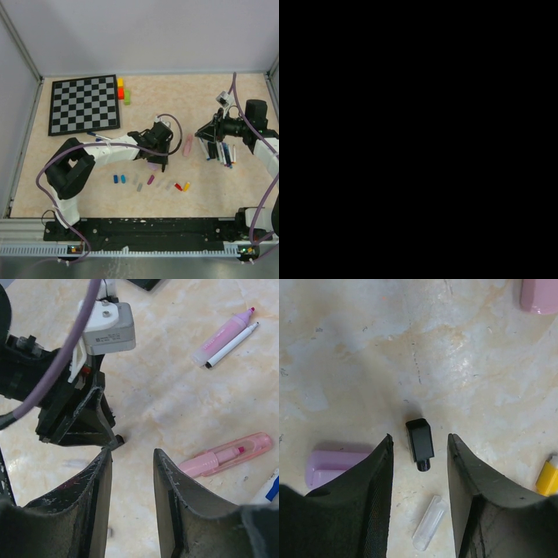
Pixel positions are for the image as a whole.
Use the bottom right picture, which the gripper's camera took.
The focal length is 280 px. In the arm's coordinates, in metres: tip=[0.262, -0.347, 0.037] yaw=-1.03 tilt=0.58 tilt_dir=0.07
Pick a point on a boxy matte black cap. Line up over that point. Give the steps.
Boxy matte black cap: pixel (420, 442)
Where the gripper would land: (417, 431)
Gap right in the picture ≈ 0.003 m
Gap up in the picture ≈ -0.007 m
Picture right, in the arm's axes = (cos(yaw), sin(yaw)) = (cos(-1.03), sin(-1.03)) = (0.515, -0.857)
Picture up, in the arm's axes = (-sin(yaw), cos(yaw)) = (0.857, 0.515)
Move = gap right × picture right + gap up × picture up = 0.003 × (0.515, -0.857) + (-0.007) × (0.857, 0.515) = (-0.004, -0.006) m
Goal = tip + move = (0.262, -0.347) + (-0.004, -0.006) = (0.258, -0.353) m
Distance to move = √((-0.004)² + (-0.006)²) = 0.007 m
Lined up before moving (within 0.02 m)? 0.007 < 0.02, so yes
